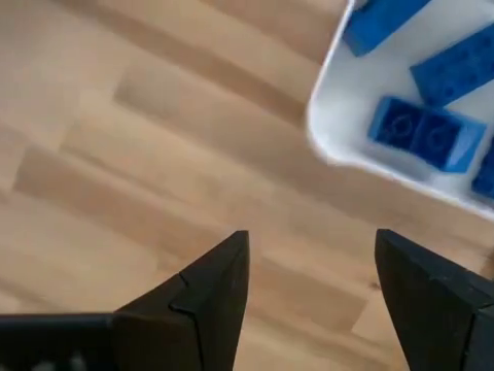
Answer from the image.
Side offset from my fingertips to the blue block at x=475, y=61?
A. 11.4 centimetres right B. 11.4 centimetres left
A
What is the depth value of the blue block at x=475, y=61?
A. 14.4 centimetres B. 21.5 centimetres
B
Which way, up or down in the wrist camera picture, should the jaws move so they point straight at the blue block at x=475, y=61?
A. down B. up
B
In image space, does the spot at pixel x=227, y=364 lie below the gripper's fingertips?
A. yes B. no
A
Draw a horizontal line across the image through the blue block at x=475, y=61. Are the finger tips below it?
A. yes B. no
A
